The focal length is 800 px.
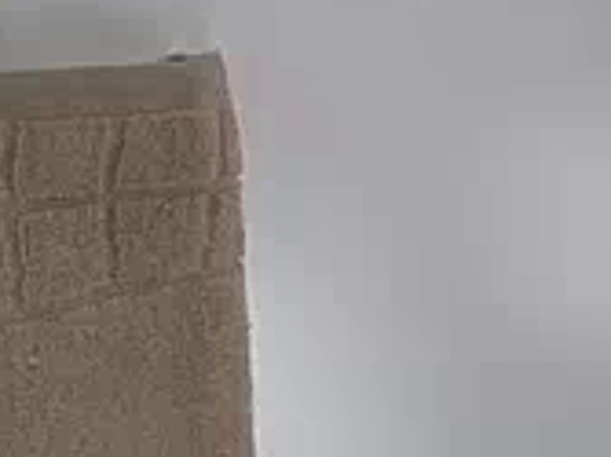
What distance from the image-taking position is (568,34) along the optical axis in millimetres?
421

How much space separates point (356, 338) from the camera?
347mm

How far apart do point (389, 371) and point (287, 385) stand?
0.212 ft

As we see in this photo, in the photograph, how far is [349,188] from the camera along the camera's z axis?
323 millimetres

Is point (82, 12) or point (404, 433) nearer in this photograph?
point (82, 12)

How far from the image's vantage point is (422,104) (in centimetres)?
34.5

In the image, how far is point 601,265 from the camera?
19.82 inches

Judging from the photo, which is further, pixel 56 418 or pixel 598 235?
pixel 598 235

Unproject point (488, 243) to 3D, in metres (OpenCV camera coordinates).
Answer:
(0.092, 0.007, 0.406)

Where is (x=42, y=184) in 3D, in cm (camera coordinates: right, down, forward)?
(-6.9, -1.2, 20.7)

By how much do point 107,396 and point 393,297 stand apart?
15.6 cm

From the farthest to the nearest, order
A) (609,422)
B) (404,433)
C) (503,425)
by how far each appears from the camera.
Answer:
(609,422) → (503,425) → (404,433)

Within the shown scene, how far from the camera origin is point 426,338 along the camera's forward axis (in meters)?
0.383

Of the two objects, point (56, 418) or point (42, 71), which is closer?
point (42, 71)

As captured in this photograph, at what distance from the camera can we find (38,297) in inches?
8.48

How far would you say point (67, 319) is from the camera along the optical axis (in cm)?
22.4

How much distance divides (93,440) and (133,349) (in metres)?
0.030

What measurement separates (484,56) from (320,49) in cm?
11.0

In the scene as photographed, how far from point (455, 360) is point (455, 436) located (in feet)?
0.143

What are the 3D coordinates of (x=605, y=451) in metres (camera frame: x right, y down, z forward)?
(0.205, 0.151, 0.561)

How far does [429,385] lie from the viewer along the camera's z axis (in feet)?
1.294

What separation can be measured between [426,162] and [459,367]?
115 millimetres

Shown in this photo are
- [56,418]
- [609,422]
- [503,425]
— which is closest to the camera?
[56,418]
